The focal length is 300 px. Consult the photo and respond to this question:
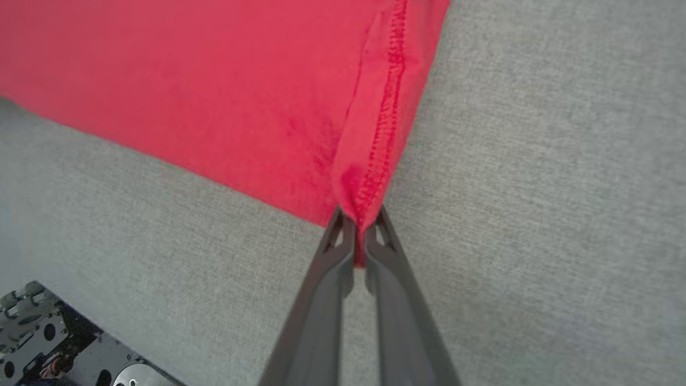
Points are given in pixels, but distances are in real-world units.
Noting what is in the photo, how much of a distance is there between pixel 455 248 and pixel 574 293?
4.9cm

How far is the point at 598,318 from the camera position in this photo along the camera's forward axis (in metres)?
0.115

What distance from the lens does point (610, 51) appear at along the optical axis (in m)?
0.123

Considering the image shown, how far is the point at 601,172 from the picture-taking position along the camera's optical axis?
0.118m

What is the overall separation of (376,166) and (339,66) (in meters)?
0.056

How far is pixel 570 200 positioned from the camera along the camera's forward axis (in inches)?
4.70

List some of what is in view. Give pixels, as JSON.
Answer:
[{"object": "red stitched hem", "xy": [385, 106]}]

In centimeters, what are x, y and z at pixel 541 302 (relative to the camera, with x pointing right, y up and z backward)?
(8.0, -4.4, -11.9)

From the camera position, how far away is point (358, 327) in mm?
132

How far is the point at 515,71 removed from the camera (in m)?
0.129

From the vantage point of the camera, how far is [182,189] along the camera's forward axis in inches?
6.18

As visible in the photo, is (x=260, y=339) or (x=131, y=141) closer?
(x=260, y=339)

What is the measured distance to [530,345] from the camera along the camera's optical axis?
11.8cm

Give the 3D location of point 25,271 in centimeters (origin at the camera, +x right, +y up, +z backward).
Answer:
(-20.5, -5.1, -18.9)

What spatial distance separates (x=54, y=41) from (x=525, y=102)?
0.266m

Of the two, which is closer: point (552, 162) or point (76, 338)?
point (552, 162)

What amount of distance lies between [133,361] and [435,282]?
16.7cm
